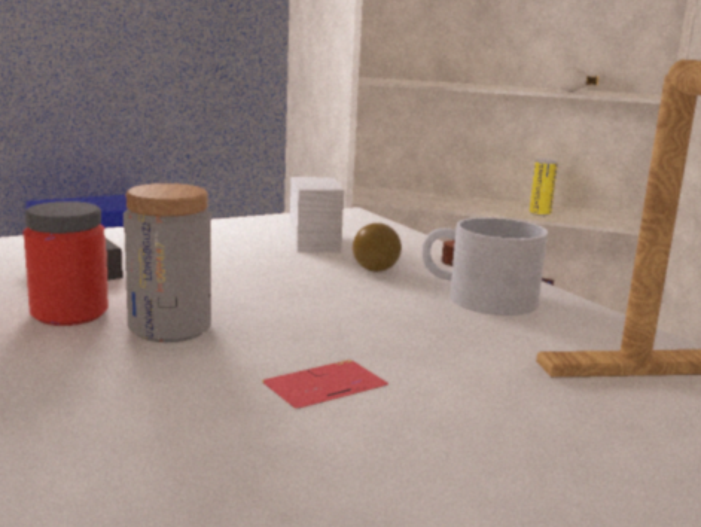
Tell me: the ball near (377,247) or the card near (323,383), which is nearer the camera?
the card
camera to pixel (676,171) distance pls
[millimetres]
598 millimetres
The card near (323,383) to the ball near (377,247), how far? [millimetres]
286 millimetres
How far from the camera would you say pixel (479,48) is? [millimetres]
1977 millimetres
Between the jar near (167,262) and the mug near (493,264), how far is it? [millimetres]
315 millimetres
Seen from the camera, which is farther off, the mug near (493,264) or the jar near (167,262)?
the mug
